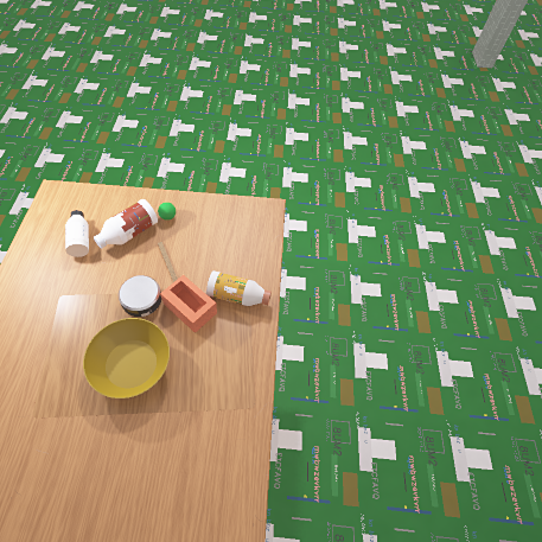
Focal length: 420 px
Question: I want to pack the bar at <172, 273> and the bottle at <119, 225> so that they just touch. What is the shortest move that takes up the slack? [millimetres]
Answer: 43 mm

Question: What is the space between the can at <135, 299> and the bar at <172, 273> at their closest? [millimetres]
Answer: 33 mm

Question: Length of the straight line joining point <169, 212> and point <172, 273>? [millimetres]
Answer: 154 mm

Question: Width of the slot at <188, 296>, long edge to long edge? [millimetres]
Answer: 31 mm

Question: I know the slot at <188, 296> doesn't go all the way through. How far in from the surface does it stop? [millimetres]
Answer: 35 mm

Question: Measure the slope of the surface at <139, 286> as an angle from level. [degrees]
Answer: 0°

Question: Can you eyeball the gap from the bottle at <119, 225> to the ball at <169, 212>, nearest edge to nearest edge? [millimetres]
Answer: 13 mm

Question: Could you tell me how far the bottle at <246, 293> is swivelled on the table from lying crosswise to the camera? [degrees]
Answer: 14°

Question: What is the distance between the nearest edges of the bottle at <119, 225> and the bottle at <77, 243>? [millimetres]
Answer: 15 mm

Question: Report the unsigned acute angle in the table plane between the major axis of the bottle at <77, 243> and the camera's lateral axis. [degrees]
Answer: 76°

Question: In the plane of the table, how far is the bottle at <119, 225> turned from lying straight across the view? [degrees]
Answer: 45°

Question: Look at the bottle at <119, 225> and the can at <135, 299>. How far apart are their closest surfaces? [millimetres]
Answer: 101 mm

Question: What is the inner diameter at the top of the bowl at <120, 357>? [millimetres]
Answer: 154 mm

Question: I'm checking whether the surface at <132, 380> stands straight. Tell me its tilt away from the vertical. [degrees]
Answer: 89°

